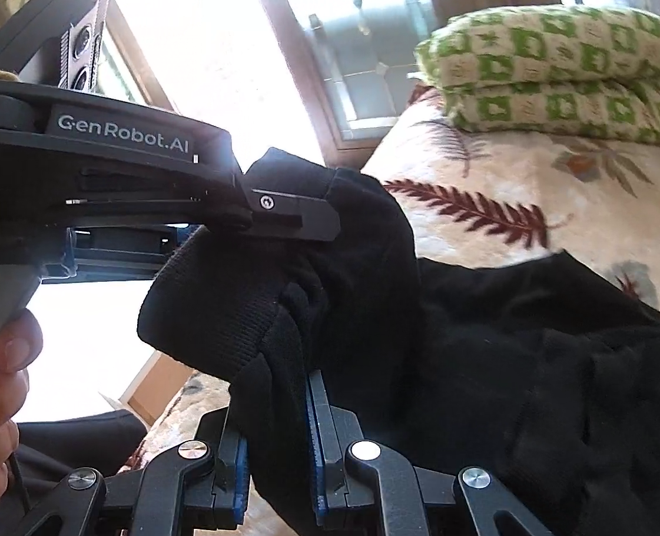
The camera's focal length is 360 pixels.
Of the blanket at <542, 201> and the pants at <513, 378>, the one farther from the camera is the blanket.
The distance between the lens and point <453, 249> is 29.7cm.
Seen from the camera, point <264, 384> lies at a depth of 10.0cm.
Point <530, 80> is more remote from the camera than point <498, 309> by 13.7cm.
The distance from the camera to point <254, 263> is 11.9cm.
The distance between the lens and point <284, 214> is 12.0cm.
